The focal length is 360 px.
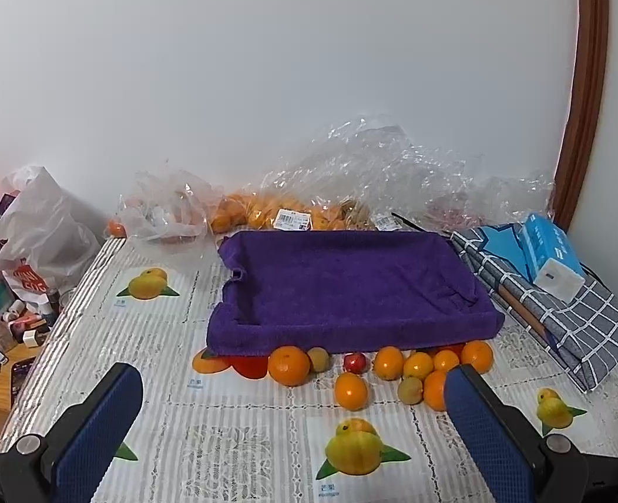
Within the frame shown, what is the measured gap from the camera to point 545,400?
334 millimetres

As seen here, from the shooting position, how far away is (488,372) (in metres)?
0.38

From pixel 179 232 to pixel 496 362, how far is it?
0.45m

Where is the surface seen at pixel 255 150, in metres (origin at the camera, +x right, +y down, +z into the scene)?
(-0.099, -0.188, 0.648)

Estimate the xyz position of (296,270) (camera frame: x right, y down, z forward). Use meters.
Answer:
(-0.017, 0.028, 0.517)

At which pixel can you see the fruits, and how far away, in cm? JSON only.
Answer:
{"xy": [393, 373], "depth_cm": 35.6}

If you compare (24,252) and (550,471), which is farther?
(24,252)

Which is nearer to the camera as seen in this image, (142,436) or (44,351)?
(142,436)

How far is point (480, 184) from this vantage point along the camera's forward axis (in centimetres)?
69.1

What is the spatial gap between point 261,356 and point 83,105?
577 millimetres

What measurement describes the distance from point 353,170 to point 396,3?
33.3 cm

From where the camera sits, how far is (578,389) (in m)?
0.34

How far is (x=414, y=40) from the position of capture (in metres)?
0.56

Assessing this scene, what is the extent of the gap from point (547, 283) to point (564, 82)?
19.73 inches

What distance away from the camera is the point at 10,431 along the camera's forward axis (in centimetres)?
23.9

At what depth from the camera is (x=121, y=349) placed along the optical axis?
0.37 m

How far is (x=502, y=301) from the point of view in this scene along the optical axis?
1.552 feet

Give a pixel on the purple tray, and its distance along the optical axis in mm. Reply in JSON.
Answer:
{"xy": [348, 283], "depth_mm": 502}

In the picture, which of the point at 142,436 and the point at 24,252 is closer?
the point at 142,436

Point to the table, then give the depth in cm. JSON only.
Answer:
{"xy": [241, 489], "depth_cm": 24.8}
